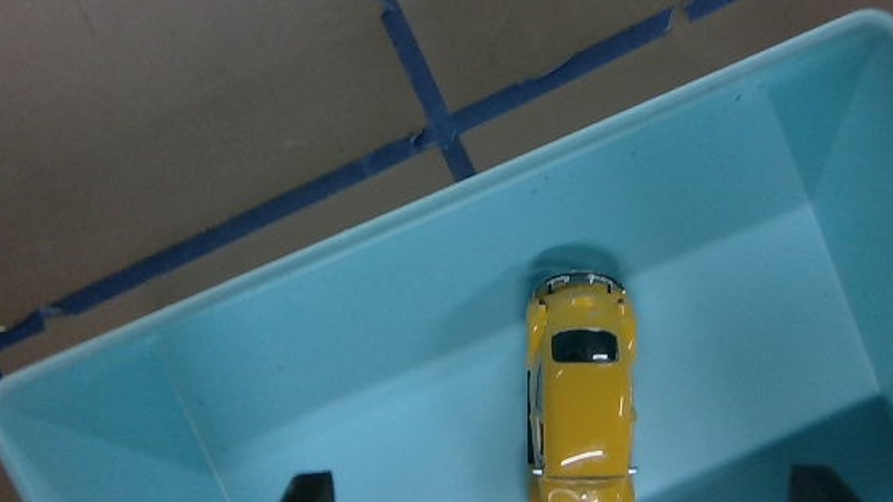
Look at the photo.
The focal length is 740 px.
**Question:** In which lateral direction, left or right, does the car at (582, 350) sit relative to the gripper? Tell me briefly.
**Answer:** right

**Question:** how far forward must the claw go to be level with the car
Tell me briefly.
**Answer:** Roughly 14.6 cm ahead of the tips.

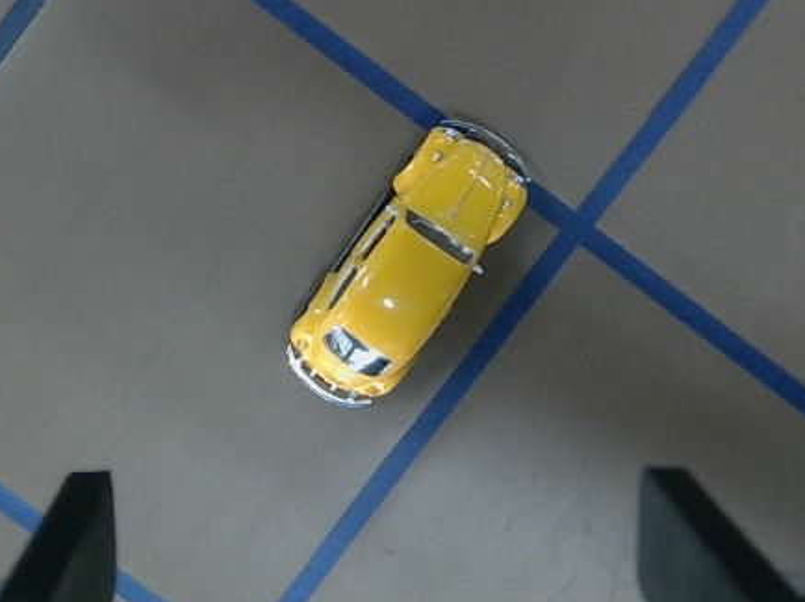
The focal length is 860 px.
**Question:** In which lateral direction, left or right, does the car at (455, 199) sit relative to the gripper? Tell me briefly.
**Answer:** right

**Question:** how far forward must the claw go to be level with the car
Tell me briefly.
**Answer:** Roughly 17.6 cm ahead of the tips.

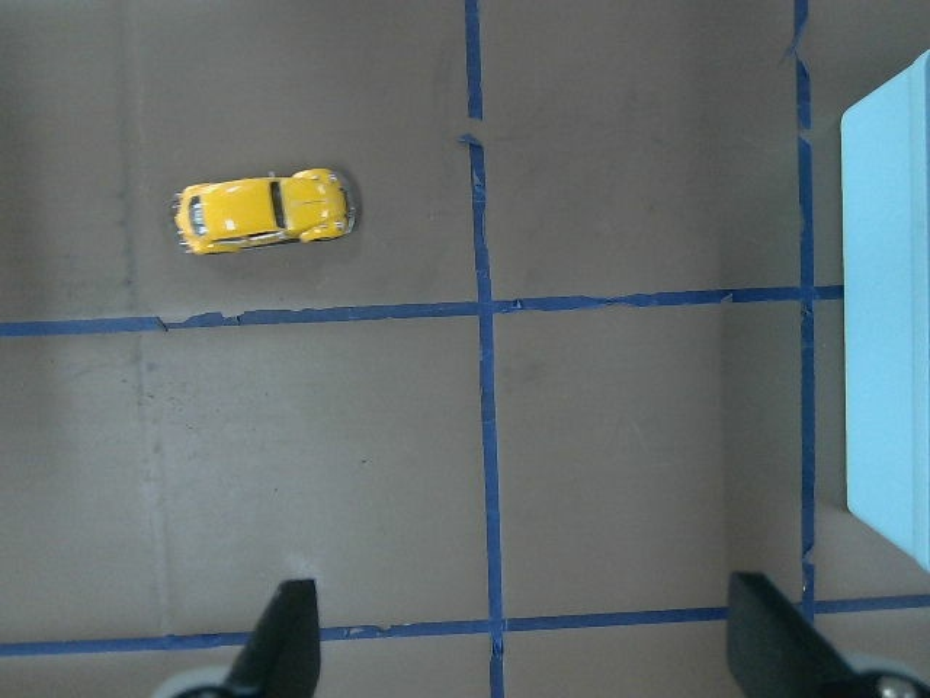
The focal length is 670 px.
**Question:** In which lateral direction, left or right, does the car sit relative to the gripper? Tell me briefly.
**Answer:** left

**Question:** how far forward must the claw go to be level with the car
Tell me briefly.
**Answer:** Roughly 31.3 cm ahead of the tips.

